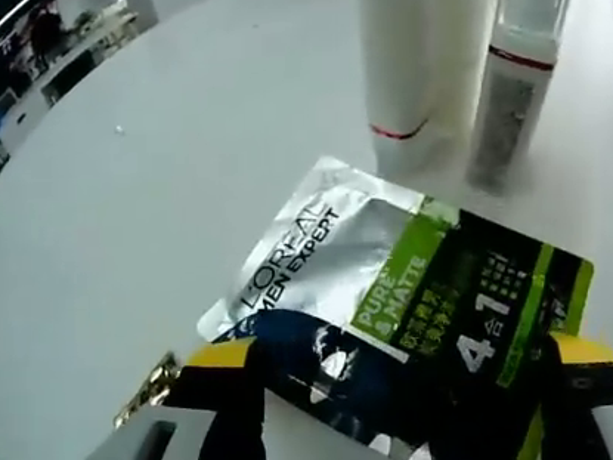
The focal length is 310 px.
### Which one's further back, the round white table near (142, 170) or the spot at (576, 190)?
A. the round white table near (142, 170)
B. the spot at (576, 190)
A

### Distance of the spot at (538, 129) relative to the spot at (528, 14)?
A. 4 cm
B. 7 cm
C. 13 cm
C

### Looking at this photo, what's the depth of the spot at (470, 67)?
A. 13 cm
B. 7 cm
A

